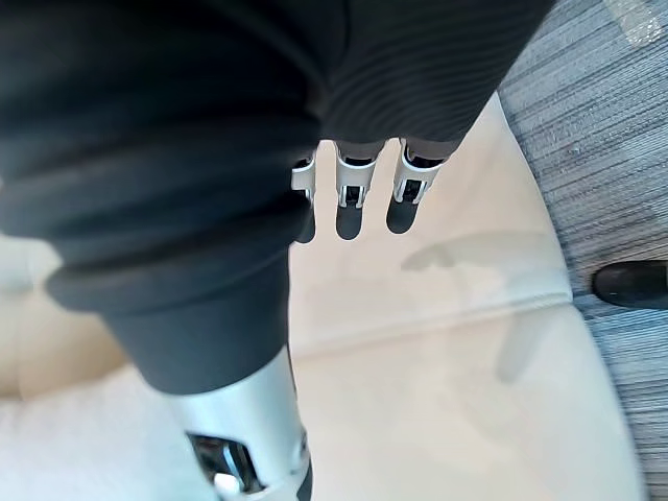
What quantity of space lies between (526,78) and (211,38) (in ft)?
2.229

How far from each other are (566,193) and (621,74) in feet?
0.633

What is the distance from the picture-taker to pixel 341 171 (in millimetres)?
145

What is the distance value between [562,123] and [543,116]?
3.1cm

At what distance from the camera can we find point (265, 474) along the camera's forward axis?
0.073 meters

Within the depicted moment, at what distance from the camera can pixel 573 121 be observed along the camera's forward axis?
49.9 centimetres

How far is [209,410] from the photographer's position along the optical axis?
0.062m

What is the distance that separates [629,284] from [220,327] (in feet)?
1.883

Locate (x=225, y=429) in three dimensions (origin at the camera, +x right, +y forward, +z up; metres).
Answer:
(-0.020, 0.064, -0.033)

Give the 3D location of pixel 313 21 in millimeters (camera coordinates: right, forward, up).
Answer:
(-2, 48, 37)

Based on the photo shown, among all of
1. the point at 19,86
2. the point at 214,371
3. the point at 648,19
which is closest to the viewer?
the point at 19,86

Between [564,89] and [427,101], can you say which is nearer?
[427,101]

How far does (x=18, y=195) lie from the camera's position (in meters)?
0.045

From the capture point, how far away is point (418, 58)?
6.4 centimetres

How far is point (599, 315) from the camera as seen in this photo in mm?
468

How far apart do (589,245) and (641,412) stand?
0.243m

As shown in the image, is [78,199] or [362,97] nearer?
[78,199]

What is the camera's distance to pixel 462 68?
2.66 inches

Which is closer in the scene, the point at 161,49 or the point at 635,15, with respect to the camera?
the point at 161,49

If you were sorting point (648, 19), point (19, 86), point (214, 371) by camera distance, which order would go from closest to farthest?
1. point (19, 86)
2. point (214, 371)
3. point (648, 19)

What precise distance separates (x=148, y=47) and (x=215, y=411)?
0.199 feet

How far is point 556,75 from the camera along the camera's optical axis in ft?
1.696

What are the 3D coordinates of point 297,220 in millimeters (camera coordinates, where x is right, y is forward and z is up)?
(-5, 62, 8)
